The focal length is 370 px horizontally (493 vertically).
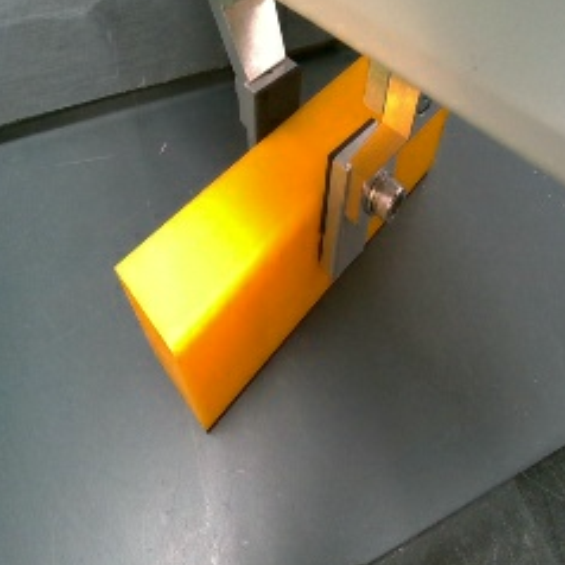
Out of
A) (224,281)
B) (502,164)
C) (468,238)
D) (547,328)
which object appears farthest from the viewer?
(502,164)

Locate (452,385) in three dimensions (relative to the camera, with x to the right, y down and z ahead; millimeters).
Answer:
(67, 31, 146)

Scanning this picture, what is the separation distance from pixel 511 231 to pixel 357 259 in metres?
0.078

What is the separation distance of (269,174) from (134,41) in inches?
5.52

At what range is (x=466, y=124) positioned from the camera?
0.213 metres

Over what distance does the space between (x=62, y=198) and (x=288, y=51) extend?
14.6cm

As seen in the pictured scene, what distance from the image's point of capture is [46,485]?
0.425ft

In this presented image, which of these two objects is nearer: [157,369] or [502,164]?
[157,369]

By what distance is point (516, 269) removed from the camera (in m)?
0.170

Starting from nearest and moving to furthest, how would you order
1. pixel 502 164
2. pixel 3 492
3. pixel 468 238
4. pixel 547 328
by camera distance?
1. pixel 3 492
2. pixel 547 328
3. pixel 468 238
4. pixel 502 164

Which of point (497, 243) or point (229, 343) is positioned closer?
point (229, 343)

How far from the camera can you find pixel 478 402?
143 mm

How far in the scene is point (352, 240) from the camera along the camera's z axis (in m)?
0.130

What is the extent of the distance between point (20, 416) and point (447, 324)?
0.174 metres

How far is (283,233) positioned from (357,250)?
0.035 m

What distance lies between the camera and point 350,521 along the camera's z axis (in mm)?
125

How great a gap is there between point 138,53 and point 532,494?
9.49 inches

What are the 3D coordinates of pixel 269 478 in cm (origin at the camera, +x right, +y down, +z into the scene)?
(-0.5, 5.2, 13.1)

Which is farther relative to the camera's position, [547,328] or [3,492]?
[547,328]

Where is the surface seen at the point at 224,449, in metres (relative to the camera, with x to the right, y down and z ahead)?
(-0.021, 0.046, 0.135)

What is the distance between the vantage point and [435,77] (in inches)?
2.41

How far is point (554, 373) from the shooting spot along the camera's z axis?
0.148 metres

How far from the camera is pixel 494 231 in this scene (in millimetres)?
180
